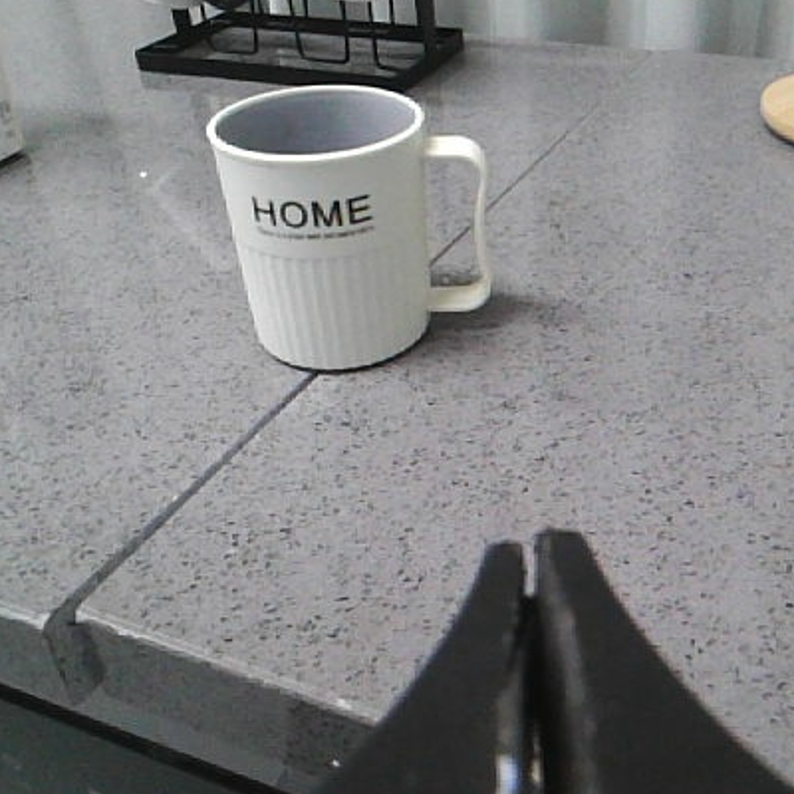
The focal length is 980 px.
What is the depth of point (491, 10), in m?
0.818
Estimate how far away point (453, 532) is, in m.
0.325
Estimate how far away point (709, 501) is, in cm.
33.6
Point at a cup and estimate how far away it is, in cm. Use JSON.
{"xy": [320, 165], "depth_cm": 35.2}
